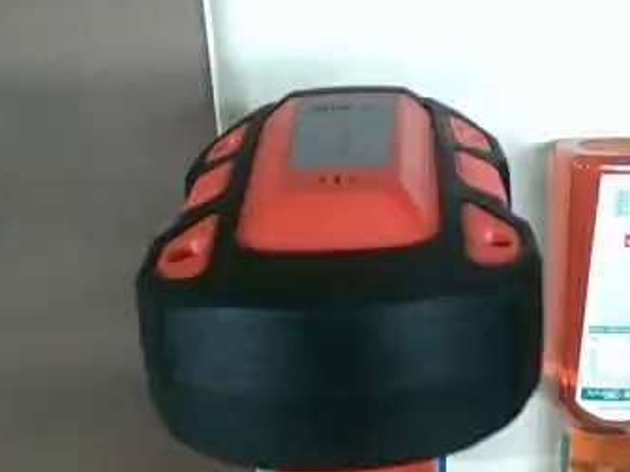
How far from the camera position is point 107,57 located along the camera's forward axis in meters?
0.37

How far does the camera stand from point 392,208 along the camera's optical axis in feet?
0.33

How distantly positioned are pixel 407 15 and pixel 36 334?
0.846ft

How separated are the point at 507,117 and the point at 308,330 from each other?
290mm

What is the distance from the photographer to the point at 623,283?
1.001 ft

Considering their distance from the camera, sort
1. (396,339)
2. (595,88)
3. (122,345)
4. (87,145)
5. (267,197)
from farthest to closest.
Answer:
(122,345) → (87,145) → (595,88) → (267,197) → (396,339)

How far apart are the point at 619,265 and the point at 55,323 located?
29.4cm

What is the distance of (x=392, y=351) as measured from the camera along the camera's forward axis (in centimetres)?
8.6

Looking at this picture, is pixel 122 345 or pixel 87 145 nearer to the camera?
pixel 87 145

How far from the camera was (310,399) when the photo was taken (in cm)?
8.8

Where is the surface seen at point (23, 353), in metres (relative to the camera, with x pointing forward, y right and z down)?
(0.417, -0.159, 0.066)

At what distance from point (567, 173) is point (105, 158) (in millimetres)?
225

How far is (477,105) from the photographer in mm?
353

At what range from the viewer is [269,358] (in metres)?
0.09

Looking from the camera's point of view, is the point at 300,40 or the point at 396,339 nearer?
the point at 396,339

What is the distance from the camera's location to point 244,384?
9.0 cm

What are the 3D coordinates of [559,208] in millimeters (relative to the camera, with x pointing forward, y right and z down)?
(329, 114, -13)
